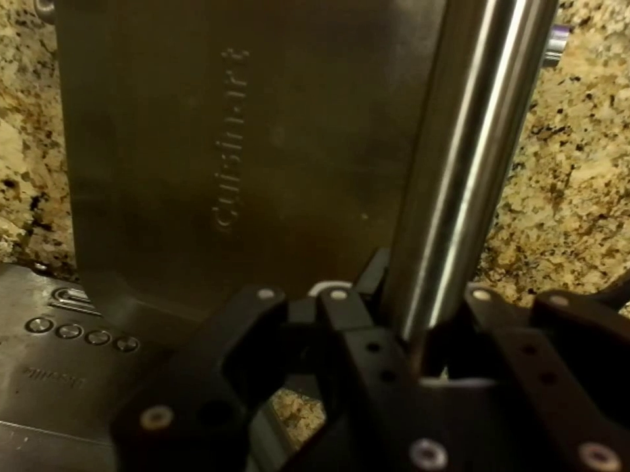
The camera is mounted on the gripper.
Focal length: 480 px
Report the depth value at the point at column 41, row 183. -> 17.1in
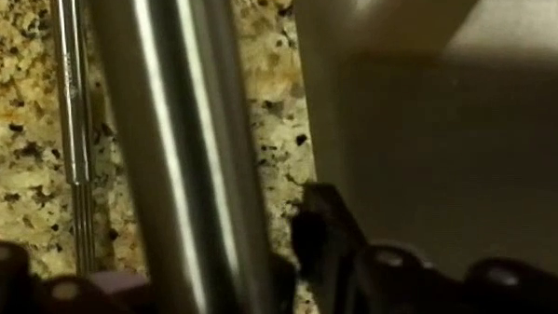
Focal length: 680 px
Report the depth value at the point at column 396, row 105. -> 9.1in
